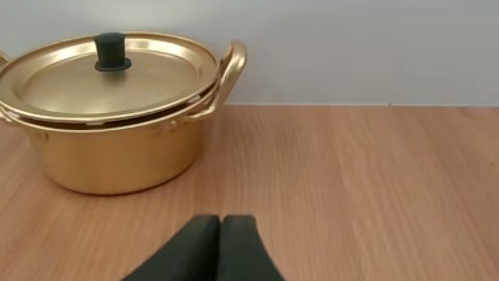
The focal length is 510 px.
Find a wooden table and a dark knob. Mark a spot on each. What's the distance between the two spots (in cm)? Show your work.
Wooden table: at (465, 238), depth ≈ 33.9 cm
Dark knob: at (112, 51), depth ≈ 38.2 cm
Offset in the image plane ≈ 28.3 cm
Depth offset = 38.2 − 33.9 = 4.3 cm
Distance = √(offset in the image plane² + depth offset²) = √(28.3² + 4.3²) = 28.6 cm
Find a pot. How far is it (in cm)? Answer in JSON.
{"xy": [113, 150], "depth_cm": 34.6}
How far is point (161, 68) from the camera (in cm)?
40.6
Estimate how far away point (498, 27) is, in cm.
47.6
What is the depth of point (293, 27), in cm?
47.4
